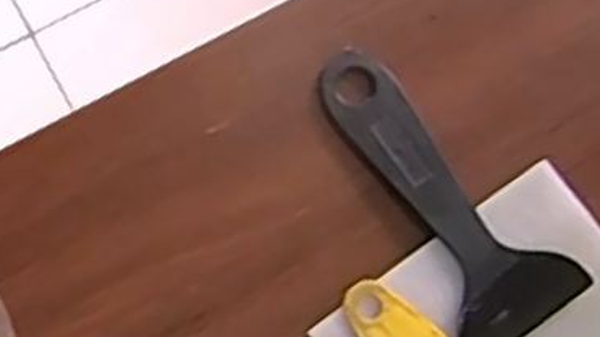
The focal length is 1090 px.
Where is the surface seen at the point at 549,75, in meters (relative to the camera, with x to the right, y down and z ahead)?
(0.102, -0.038, 0.458)

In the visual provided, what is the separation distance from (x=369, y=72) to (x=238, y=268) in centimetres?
9.8

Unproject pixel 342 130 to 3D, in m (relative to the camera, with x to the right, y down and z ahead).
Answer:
(0.017, -0.016, 0.452)

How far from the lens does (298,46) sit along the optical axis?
0.461m

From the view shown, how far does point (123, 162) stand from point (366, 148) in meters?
0.099

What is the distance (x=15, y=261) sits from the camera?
0.426m

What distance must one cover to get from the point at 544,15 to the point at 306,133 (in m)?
0.111

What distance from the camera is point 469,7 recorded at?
46.4 centimetres

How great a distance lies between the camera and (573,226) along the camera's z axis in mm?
444

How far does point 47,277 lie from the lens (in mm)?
426

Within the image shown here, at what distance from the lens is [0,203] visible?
431 millimetres

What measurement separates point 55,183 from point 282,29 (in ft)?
0.376

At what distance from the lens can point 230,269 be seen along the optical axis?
435 mm

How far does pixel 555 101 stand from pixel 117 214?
0.184 metres

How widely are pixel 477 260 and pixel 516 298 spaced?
0.021m

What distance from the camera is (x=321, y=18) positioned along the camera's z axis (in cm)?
46.5

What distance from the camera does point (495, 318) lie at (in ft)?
1.424

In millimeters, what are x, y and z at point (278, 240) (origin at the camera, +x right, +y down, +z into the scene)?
(-9, 29, 439)
